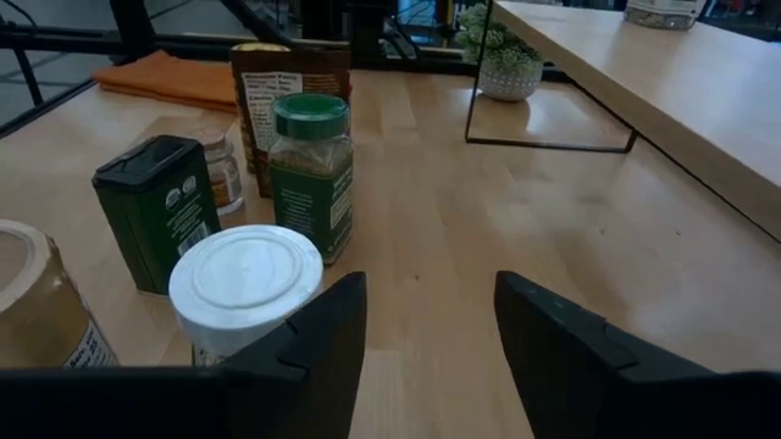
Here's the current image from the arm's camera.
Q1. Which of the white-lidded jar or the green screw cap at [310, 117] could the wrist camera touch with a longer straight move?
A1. the green screw cap

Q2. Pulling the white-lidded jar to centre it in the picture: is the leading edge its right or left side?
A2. right

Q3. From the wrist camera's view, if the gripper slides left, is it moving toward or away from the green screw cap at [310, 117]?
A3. toward

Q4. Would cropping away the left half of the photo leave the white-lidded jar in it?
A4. no

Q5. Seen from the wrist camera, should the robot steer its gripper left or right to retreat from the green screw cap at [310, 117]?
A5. right

